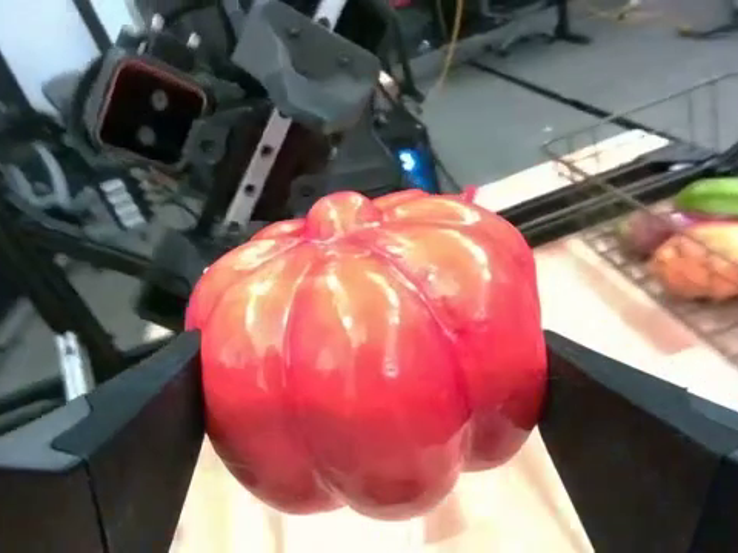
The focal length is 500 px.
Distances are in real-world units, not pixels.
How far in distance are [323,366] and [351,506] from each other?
0.100 ft

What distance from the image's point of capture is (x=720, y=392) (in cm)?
37.6

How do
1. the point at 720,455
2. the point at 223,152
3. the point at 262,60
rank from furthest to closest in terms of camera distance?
the point at 223,152 → the point at 262,60 → the point at 720,455

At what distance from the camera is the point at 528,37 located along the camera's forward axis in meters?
4.319

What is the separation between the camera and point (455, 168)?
108.85 inches

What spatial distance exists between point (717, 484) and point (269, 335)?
0.215 ft

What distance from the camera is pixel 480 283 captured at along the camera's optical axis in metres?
0.089

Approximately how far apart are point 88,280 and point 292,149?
317.1 cm

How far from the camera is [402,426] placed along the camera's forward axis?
8.1 cm

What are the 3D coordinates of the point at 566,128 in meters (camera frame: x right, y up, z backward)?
(1.055, 0.797, -2.755)

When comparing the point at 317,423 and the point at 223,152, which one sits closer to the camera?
the point at 317,423

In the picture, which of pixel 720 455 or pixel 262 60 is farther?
pixel 262 60

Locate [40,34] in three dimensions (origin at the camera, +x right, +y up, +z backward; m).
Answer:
(-2.131, 1.573, -3.069)

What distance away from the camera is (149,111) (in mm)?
226

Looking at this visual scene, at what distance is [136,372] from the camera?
0.081 metres

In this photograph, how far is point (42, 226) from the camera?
0.457 meters

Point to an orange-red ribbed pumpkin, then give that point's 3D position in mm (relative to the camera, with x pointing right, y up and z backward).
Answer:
[371, 361], at (0, -14, -81)

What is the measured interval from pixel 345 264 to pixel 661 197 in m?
0.600
